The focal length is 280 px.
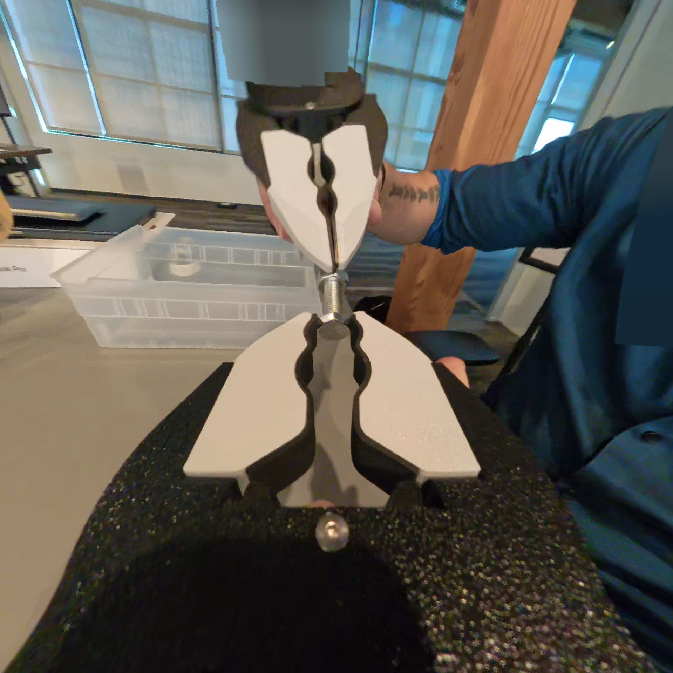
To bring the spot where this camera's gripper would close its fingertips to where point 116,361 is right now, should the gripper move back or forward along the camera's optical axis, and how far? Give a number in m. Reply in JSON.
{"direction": "forward", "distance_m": 0.199}

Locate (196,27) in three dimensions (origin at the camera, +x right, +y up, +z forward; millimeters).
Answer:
(-1751, 3863, 3530)

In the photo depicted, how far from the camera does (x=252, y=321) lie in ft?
1.18

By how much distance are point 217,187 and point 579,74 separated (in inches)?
222.54

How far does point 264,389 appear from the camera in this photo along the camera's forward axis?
83 mm

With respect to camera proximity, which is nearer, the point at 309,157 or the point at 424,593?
the point at 424,593

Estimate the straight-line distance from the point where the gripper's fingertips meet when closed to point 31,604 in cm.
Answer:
25.0

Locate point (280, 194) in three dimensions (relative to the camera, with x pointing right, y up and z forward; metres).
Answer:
(-0.029, 0.075, 0.148)

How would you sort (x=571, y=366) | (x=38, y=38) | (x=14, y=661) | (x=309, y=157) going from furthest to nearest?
(x=38, y=38) → (x=571, y=366) → (x=309, y=157) → (x=14, y=661)

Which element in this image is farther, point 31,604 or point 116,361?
point 116,361

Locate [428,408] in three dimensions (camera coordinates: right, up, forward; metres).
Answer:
(0.025, -0.020, 0.078)

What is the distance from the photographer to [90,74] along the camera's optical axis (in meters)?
3.58

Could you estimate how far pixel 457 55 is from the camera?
0.72 metres

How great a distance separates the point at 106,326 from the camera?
1.113 ft

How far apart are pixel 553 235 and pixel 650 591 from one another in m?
0.38

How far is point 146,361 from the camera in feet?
1.14

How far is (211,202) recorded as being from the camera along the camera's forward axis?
4567 mm

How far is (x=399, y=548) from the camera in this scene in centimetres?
4.7

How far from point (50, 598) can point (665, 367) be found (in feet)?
1.63

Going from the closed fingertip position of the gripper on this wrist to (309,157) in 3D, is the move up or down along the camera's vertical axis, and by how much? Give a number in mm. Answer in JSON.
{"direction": "up", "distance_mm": 91}

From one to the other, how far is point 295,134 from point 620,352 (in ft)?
1.16

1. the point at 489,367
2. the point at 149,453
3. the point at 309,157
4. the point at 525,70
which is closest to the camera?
the point at 149,453

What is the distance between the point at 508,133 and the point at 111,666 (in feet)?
3.31

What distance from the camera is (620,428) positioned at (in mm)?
276

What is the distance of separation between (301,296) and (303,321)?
233mm

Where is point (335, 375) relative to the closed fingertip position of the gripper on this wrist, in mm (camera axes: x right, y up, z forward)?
(0, -61, 224)

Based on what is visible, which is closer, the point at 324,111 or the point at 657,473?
the point at 324,111
